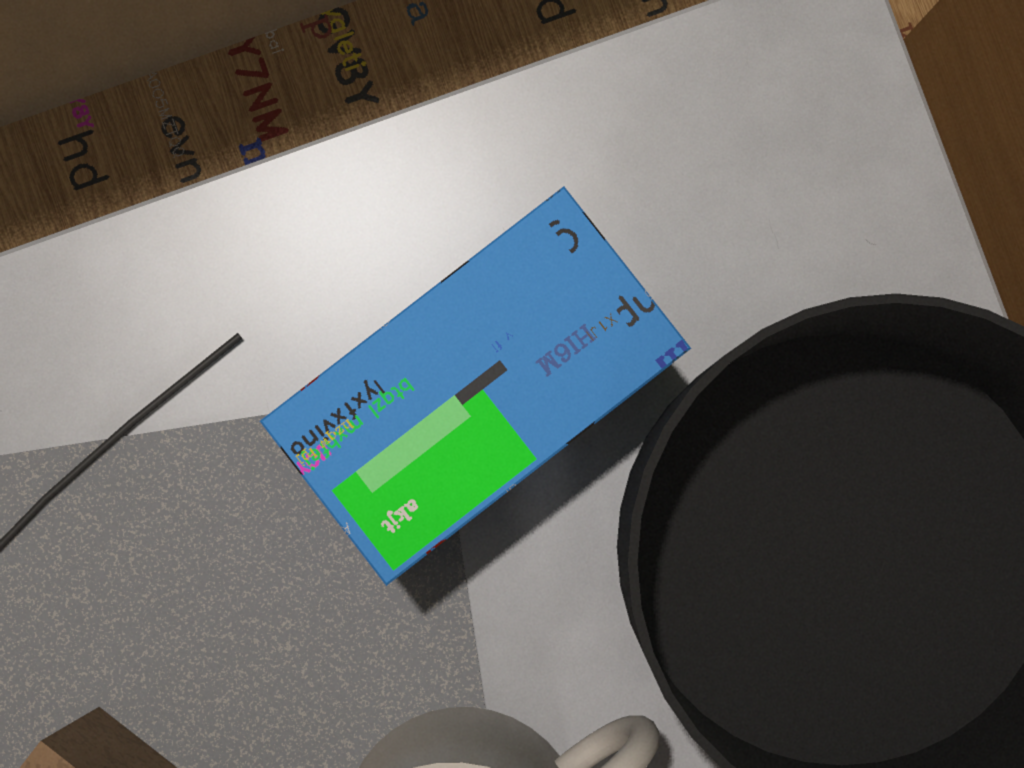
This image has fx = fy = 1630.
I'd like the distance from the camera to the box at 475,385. 535 mm
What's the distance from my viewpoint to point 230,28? 1258 mm
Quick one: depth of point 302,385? 610 mm
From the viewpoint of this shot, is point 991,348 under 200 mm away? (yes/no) no
